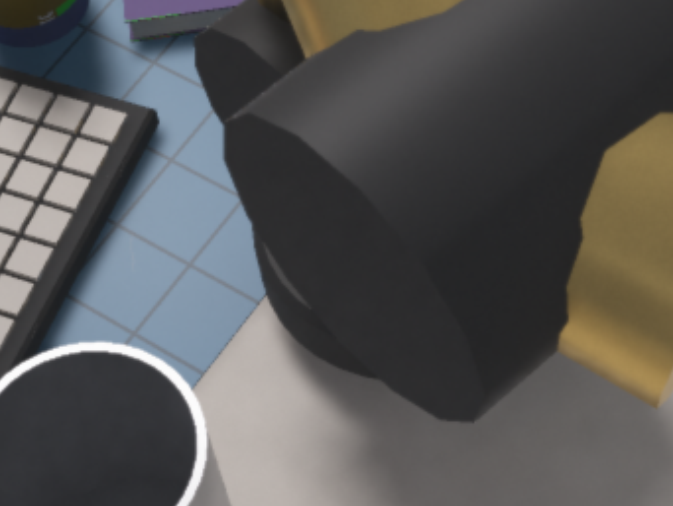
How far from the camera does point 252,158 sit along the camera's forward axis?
1.707ft

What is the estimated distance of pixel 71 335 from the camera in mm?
867

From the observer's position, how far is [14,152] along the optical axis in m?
0.902

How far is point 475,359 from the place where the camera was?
0.485 metres

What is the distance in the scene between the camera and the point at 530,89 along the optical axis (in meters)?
0.486

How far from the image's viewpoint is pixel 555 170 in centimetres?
48.4

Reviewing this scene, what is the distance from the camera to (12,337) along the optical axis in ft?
2.798

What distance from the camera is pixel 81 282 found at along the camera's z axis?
88.1 cm

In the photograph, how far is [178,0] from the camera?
941 mm
